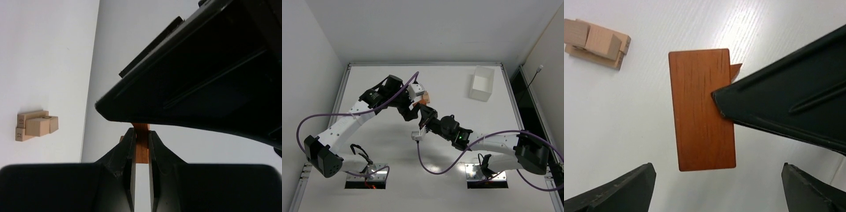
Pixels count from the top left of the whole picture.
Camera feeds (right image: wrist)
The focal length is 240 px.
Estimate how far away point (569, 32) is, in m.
0.304
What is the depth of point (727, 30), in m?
0.358
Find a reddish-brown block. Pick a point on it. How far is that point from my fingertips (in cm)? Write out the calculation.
Where the fingertips would meet: at (717, 170), depth: about 14.9 cm
Reddish-brown block: at (702, 109), depth: about 11.7 cm
Forward = object depth - fingertip depth = 11.7 - 14.9 = -3.2 cm
Right of the fingertips: about -0.6 cm
Down from the fingertips: about -3.3 cm
Straight-line distance = sqrt(forward^2 + right^2 + down^2) = sqrt((-3.2)^2 + (-0.6)^2 + (-3.3)^2) = 4.6 cm
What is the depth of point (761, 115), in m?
0.111
